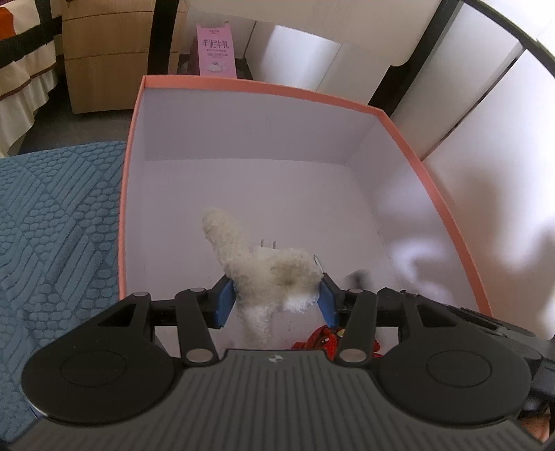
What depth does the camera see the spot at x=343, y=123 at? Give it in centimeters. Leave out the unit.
31
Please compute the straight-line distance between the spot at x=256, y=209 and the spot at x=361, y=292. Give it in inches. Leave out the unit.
8
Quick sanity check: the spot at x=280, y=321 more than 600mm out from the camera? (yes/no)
no
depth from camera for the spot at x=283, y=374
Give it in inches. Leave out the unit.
2
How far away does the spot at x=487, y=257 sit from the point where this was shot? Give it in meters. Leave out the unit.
0.24
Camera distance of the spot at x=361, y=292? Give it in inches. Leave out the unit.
4
